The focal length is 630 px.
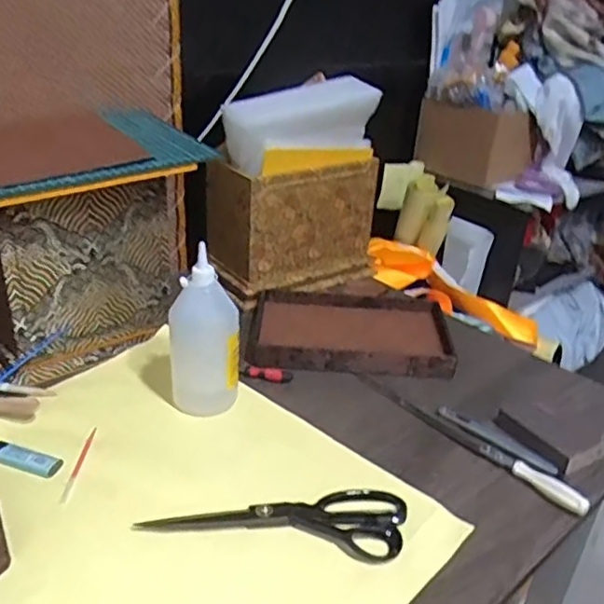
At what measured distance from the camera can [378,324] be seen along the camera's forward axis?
0.935m

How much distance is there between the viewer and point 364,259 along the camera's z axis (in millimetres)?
1044

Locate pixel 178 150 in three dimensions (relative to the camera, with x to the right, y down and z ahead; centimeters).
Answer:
(-14.7, -18.0, 74.8)

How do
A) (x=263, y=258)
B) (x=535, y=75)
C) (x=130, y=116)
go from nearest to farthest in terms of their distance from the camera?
(x=130, y=116), (x=263, y=258), (x=535, y=75)

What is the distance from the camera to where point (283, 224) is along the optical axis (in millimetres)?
917

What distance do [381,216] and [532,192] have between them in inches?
12.10

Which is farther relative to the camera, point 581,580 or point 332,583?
point 581,580

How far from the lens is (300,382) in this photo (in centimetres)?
78.4

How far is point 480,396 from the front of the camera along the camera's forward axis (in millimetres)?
806

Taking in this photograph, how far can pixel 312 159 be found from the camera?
0.901 metres

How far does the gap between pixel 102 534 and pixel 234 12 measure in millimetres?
1379

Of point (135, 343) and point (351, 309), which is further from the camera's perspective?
point (351, 309)

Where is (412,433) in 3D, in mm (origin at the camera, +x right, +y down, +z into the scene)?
(125, 150, 715)

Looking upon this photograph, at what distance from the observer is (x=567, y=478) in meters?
0.665

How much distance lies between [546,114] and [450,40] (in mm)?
247

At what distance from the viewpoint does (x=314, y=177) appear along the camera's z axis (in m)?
0.923

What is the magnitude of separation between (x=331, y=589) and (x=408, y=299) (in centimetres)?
48.8

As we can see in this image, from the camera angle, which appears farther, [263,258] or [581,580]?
[581,580]

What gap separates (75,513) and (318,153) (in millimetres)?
562

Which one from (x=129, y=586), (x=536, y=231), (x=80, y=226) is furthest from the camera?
(x=536, y=231)

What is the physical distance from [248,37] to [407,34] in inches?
18.04

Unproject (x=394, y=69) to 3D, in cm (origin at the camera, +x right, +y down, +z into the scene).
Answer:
(19.3, -48.3, 130.9)

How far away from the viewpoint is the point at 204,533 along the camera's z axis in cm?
57.0
